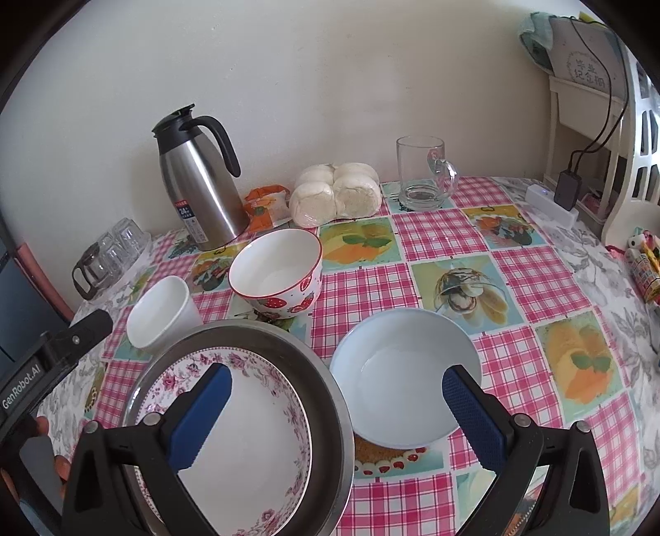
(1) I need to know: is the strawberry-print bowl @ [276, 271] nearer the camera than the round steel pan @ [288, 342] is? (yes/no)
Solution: No
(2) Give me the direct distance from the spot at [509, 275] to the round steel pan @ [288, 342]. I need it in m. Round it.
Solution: 0.28
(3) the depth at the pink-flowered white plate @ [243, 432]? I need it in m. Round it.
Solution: 0.18
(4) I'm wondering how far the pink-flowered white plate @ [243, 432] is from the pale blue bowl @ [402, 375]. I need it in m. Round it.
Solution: 0.15
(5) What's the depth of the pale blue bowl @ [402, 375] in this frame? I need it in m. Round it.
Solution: 0.20
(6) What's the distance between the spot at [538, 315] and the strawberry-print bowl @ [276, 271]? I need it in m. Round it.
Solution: 0.34
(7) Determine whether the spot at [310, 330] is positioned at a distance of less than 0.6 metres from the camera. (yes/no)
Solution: Yes
